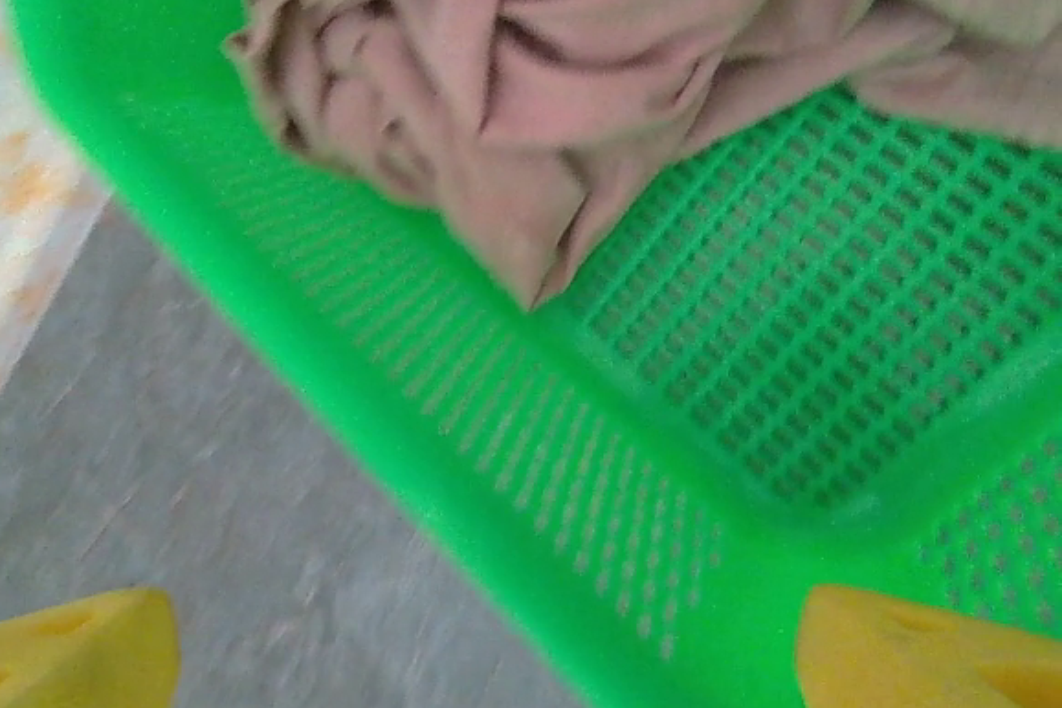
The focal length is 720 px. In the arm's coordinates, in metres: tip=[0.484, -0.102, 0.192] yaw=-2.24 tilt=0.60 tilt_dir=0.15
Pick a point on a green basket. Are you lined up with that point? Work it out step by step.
Green basket: pixel (791, 387)
Spot straight below the gripper: (705, 429)
Offset right in the picture ≈ 0.027 m
Offset up in the picture ≈ 0.016 m
Picture right, in the arm's axes = (cos(yaw), sin(yaw)) = (cos(-2.24), sin(-2.24)) = (-0.620, -0.784)
Picture up, in the arm's axes = (-sin(yaw), cos(yaw)) = (0.784, -0.620)
Move = offset right × picture right + offset up × picture up = 0.027 × (-0.620, -0.784) + 0.016 × (0.784, -0.620) = (-0.004, -0.031) m
Target = tip + move = (0.484, -0.102) + (-0.004, -0.031) = (0.480, -0.133) m
Distance to move = √((-0.004)² + (-0.031)²) = 0.031 m
Lined up (within 0.02 m)? 0.031 ≥ 0.02, so no
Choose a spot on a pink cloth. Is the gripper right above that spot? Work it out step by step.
Pink cloth: pixel (508, 72)
Spot straight below the gripper: (705, 429)
Offset right in the picture ≈ -0.042 m
Offset up in the picture ≈ 0.105 m
Picture right, in the arm's axes = (cos(yaw), sin(yaw)) = (cos(-2.24), sin(-2.24)) = (-0.620, -0.784)
Picture up, in the arm's axes = (-sin(yaw), cos(yaw)) = (0.784, -0.620)
Move = offset right × picture right + offset up × picture up = -0.042 × (-0.620, -0.784) + 0.105 × (0.784, -0.620) = (0.108, -0.032) m
Target = tip + move = (0.484, -0.102) + (0.108, -0.032) = (0.592, -0.134) m
Distance to move = √(0.108² + (-0.032)²) = 0.113 m
Lined up (within 0.02 m)? 0.113 ≥ 0.02, so no
